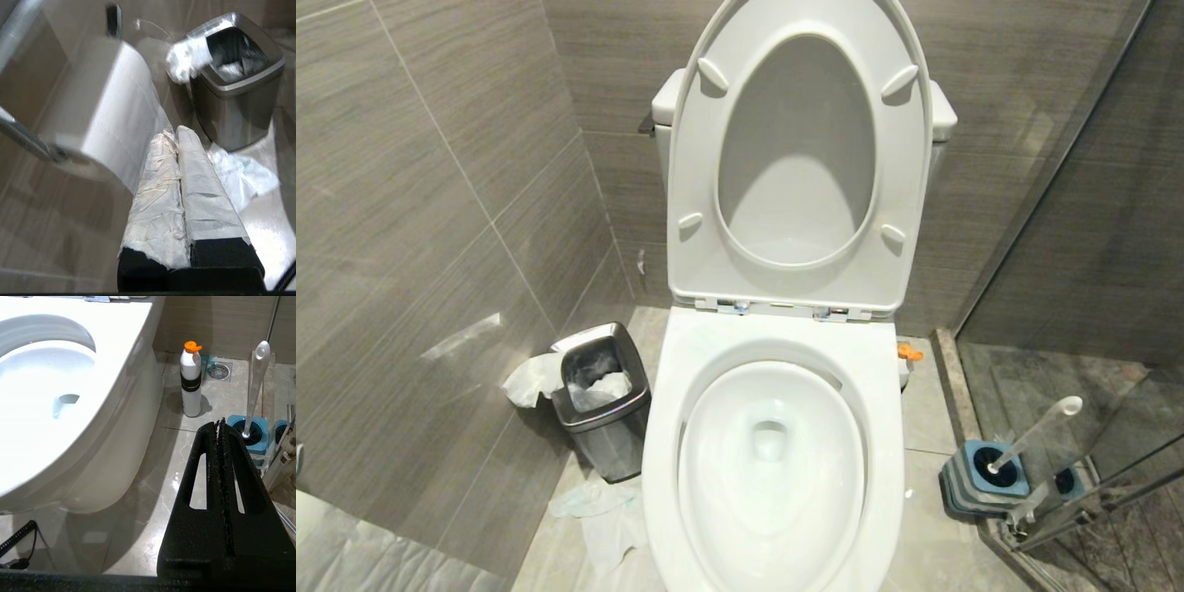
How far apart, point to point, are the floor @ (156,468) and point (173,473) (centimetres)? 5.5
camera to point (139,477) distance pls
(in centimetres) 80.6
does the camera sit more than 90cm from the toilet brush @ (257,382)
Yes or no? No.
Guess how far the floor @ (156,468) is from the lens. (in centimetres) 81.3
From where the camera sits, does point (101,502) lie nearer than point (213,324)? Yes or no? Yes.
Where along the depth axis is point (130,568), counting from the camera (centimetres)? 67.9
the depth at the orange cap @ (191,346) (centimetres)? 68.1
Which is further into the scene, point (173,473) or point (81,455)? point (173,473)
